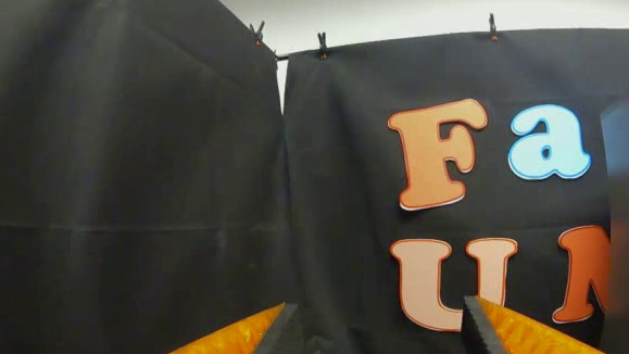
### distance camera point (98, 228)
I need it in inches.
Around 18.4 inches.

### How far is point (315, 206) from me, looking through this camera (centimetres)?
I'd estimate 104.9 centimetres.

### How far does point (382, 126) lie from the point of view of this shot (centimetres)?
That's 100.8 centimetres.

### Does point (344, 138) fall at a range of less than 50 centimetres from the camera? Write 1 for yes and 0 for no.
0

